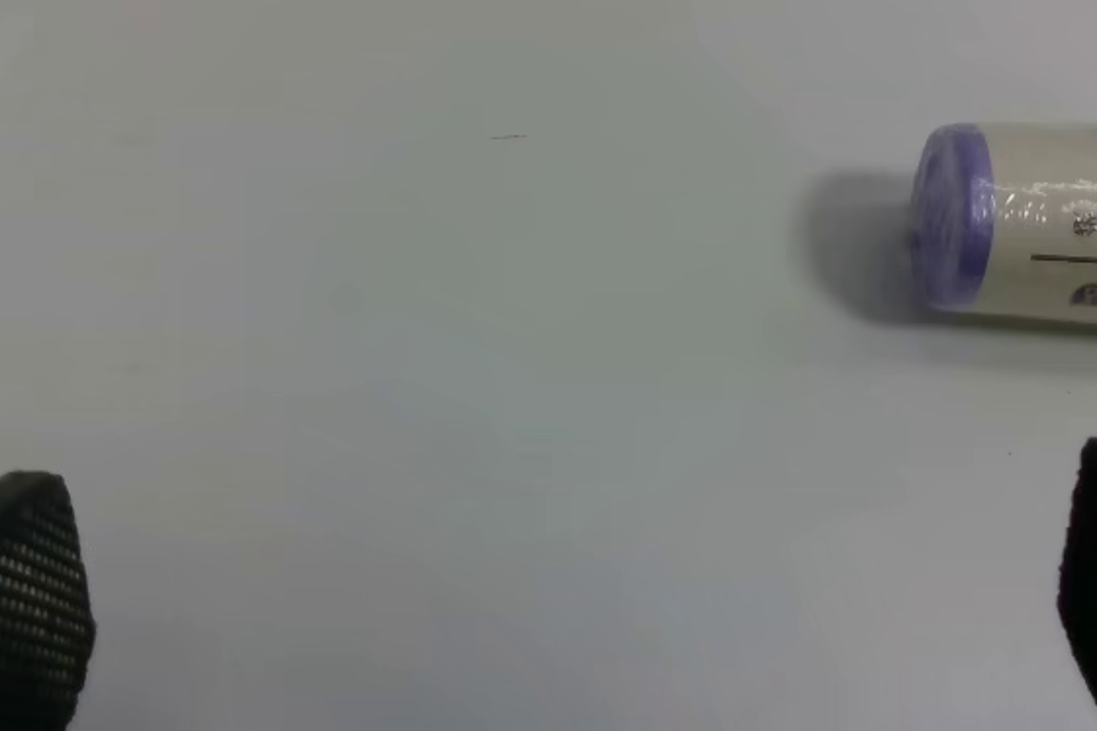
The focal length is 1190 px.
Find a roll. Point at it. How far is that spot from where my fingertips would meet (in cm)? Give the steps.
Where the fingertips would meet: at (577, 541), depth ≈ 12.0 cm
Roll: at (1047, 220), depth ≈ 36.0 cm
Forward = object depth - fingertip depth = 36.0 - 12.0 = 24.0 cm
Right of the fingertips ≈ 14.7 cm
Down from the fingertips ≈ -4.1 cm
Total distance = sqrt(forward^2 + right^2 + down^2) = sqrt(24.0^2 + 14.7^2 + (-4.1)^2) = 28.4 cm
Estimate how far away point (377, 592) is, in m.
0.35
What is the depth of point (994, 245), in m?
0.36
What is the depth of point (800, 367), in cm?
39.9
